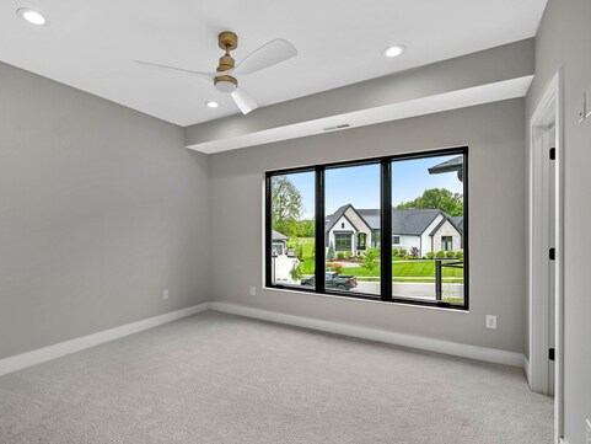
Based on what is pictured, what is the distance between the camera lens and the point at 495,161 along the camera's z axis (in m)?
3.37

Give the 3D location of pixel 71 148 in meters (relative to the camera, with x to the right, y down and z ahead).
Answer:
(-2.21, -0.73, 3.40)

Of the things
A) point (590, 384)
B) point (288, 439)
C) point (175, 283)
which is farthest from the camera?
point (175, 283)

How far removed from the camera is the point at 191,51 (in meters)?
2.80

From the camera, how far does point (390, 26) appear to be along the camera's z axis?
262 centimetres

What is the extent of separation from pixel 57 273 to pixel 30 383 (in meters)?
0.97

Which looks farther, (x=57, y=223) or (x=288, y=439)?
(x=57, y=223)

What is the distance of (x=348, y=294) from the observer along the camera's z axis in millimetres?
4240

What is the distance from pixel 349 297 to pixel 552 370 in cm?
190

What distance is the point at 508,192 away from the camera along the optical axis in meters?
3.33

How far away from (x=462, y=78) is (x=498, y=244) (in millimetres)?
1470

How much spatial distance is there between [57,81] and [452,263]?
423 centimetres

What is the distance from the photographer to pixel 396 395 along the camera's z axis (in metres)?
2.71

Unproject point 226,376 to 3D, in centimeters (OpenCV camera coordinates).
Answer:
(-57, 128, 294)

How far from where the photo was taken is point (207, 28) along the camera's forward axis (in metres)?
2.53

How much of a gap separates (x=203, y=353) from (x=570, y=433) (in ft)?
8.91

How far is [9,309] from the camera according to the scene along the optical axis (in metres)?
2.89

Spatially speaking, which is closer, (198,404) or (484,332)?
(198,404)

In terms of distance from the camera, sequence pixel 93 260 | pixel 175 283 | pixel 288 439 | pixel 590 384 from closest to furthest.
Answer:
pixel 590 384, pixel 288 439, pixel 93 260, pixel 175 283

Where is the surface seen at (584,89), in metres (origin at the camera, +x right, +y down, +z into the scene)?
(1.33, -0.61, 1.79)

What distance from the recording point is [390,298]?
3955 millimetres

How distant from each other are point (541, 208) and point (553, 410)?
1382 mm

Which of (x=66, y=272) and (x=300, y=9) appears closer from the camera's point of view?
(x=300, y=9)
